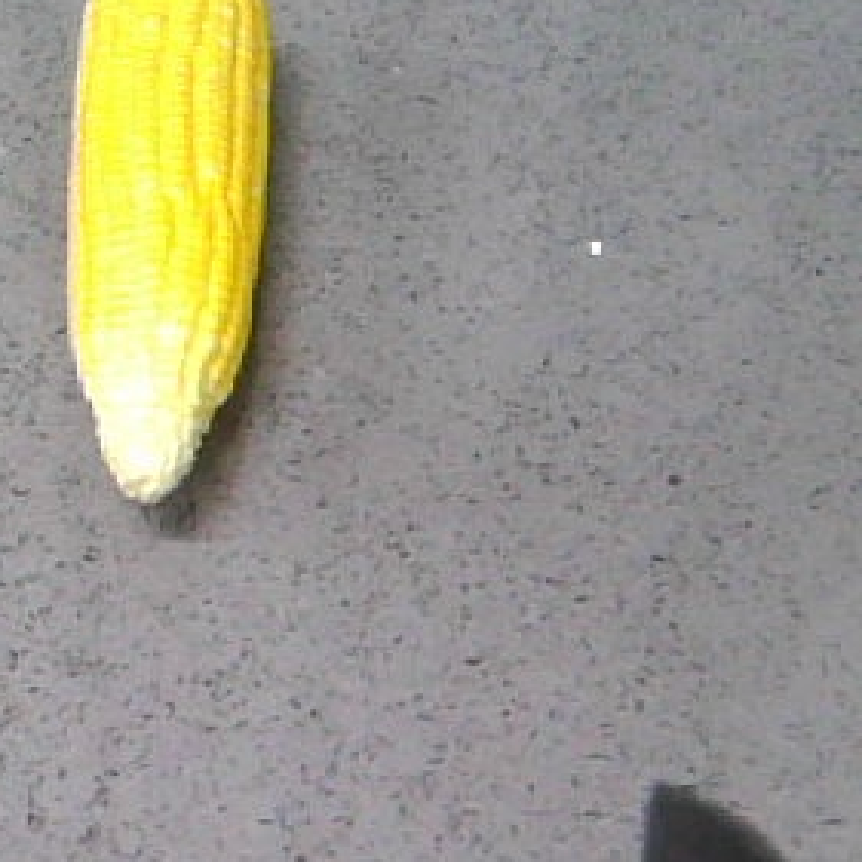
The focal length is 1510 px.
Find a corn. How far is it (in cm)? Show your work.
Pixel: (176, 59)
Endpoints: (72, 213), (262, 222)
Size in pixels = sqrt((262 - 72)^2 + (222 - 213)^2) = 190 px
Actual size: about 4.5 cm
Depth = focal length * actual size / size in pixels = 1510 * 4.5 / 190 = 35.8 cm
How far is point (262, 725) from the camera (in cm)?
31.3
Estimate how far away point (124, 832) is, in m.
0.30
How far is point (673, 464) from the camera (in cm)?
35.7
